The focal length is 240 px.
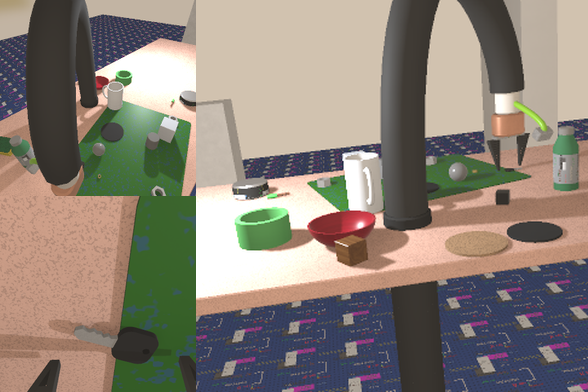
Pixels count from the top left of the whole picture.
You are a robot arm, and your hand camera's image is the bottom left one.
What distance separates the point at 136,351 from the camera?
11.9 centimetres

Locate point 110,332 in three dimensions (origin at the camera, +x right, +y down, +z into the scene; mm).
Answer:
(6, 19, 120)

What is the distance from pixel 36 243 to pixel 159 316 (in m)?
0.063

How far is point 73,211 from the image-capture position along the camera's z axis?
8.7 centimetres

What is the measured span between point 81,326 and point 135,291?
0.031 m

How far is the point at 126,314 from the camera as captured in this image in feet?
0.363

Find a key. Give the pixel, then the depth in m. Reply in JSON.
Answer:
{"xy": [122, 343], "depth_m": 0.116}

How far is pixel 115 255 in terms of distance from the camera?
0.096m

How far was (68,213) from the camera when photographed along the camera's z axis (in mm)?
87

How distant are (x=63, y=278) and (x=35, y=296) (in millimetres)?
17

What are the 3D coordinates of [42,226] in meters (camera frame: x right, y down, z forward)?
(-0.021, -0.025, 0.090)

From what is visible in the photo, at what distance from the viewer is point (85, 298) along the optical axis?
0.109 meters

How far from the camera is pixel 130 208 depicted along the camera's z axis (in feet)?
0.280

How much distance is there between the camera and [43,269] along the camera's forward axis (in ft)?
0.330

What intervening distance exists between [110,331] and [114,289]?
0.025 m
